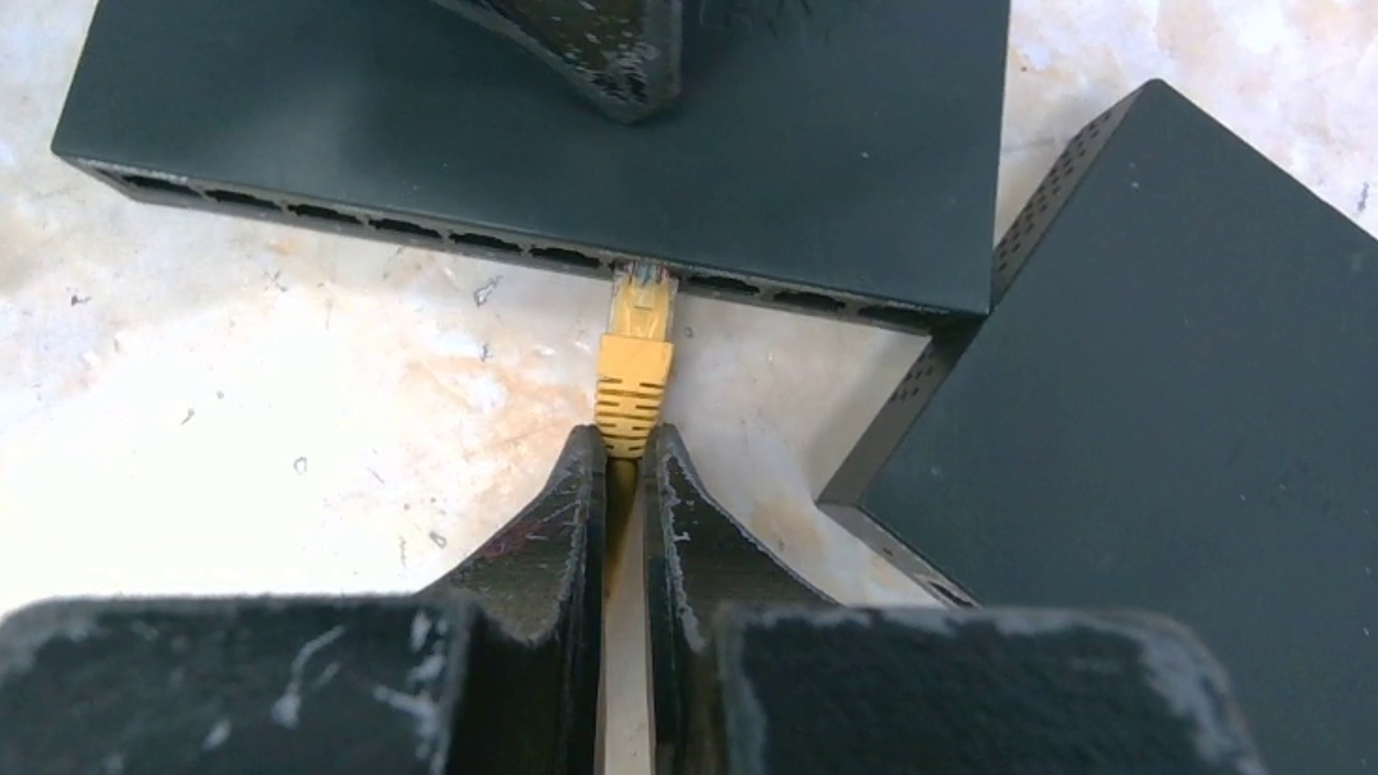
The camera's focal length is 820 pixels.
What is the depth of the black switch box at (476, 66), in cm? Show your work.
True span ≈ 15.9 cm
Edge pixels: (89, 38), (1000, 105)
Apparent span = √((1000 - 89)² + (105 - 38)²) = 913 px
Depth = focal length × true span / apparent span = 820 × 15.9 / 913 = 14.3 cm
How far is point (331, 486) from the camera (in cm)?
14.9
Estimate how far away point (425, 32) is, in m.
0.141
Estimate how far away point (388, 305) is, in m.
0.156
